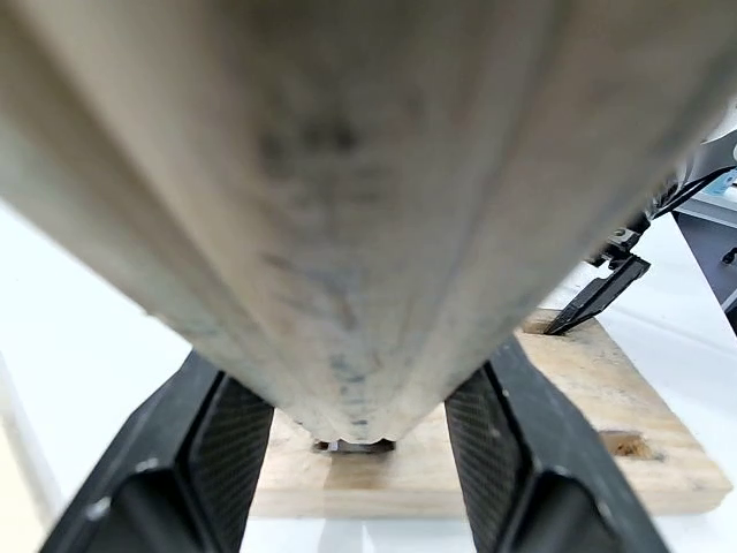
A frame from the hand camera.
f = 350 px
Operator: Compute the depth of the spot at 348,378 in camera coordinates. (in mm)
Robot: About 63 mm
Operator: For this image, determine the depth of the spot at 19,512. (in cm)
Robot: About 14 cm
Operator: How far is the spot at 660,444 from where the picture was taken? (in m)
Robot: About 0.18 m
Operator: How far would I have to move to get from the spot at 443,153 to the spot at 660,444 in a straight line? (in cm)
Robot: About 23 cm
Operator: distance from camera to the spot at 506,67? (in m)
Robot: About 0.03 m
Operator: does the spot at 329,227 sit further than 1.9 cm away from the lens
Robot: Yes
